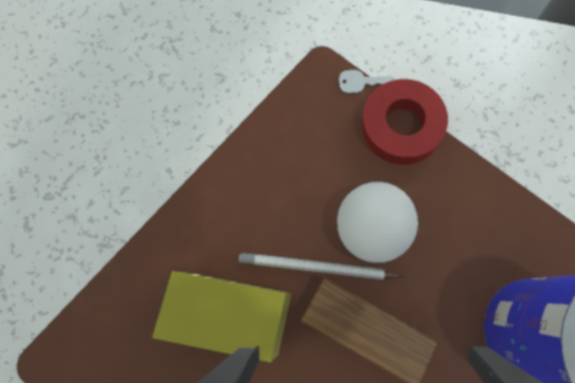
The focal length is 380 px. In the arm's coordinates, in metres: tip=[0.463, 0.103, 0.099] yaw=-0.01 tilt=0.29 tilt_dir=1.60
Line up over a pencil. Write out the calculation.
Pencil: pixel (317, 266)
Going straight down, the gripper lands at: (354, 327)
Error right in the image ≈ -0.027 m
Error up in the image ≈ 0.042 m
Image right, in the arm's axes = (cos(yaw), sin(yaw)) = (cos(-0.01), sin(-0.01)) = (1.000, -0.010)
Image up, in the arm's axes = (-sin(yaw), cos(yaw)) = (0.010, 1.000)
Move = error right · image right + error up · image up = -0.027 · (1.000, -0.010) + 0.042 · (0.010, 1.000) = (-0.027, 0.042) m
New position = tip + move = (0.463, 0.103) + (-0.027, 0.042) = (0.436, 0.145) m
Length of the move = √((-0.027)² + 0.042²) = 0.050 m
Lined up before the move (within 0.02 m)? 0.050 ≥ 0.02, so no
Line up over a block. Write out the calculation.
Block: pixel (370, 332)
Going straight down, the gripper lands at: (354, 327)
Error right in the image ≈ 0.011 m
Error up in the image ≈ -0.003 m
Image right, in the arm's axes = (cos(yaw), sin(yaw)) = (cos(-0.01), sin(-0.01)) = (1.000, -0.010)
Image up, in the arm's axes = (-sin(yaw), cos(yaw)) = (0.010, 1.000)
Move = error right · image right + error up · image up = 0.011 · (1.000, -0.010) + (-0.003) · (0.010, 1.000) = (0.011, -0.003) m
New position = tip + move = (0.463, 0.103) + (0.011, -0.003) = (0.474, 0.100) m
Length of the move = √(0.011² + (-0.003)²) = 0.011 m
Lined up before the move (within 0.02 m)? 0.011 < 0.02, so yes
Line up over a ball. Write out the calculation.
Ball: pixel (377, 222)
Going straight down, the gripper lands at: (354, 327)
Error right in the image ≈ 0.013 m
Error up in the image ≈ 0.066 m
Image right, in the arm's axes = (cos(yaw), sin(yaw)) = (cos(-0.01), sin(-0.01)) = (1.000, -0.010)
Image up, in the arm's axes = (-sin(yaw), cos(yaw)) = (0.010, 1.000)
Move = error right · image right + error up · image up = 0.013 · (1.000, -0.010) + 0.066 · (0.010, 1.000) = (0.014, 0.066) m
New position = tip + move = (0.463, 0.103) + (0.014, 0.066) = (0.477, 0.169) m
Length of the move = √(0.014² + 0.066²) = 0.067 m
Lined up before the move (within 0.02 m)? 0.067 ≥ 0.02, so no
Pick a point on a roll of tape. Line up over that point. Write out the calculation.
Roll of tape: pixel (409, 101)
Going straight down, the gripper lands at: (354, 327)
Error right in the image ≈ 0.045 m
Error up in the image ≈ 0.173 m
Image right, in the arm's axes = (cos(yaw), sin(yaw)) = (cos(-0.01), sin(-0.01)) = (1.000, -0.010)
Image up, in the arm's axes = (-sin(yaw), cos(yaw)) = (0.010, 1.000)
Move = error right · image right + error up · image up = 0.045 · (1.000, -0.010) + 0.173 · (0.010, 1.000) = (0.047, 0.173) m
New position = tip + move = (0.463, 0.103) + (0.047, 0.173) = (0.510, 0.276) m
Length of the move = √(0.047² + 0.173²) = 0.179 m
Lined up before the move (within 0.02 m)? 0.179 ≥ 0.02, so no
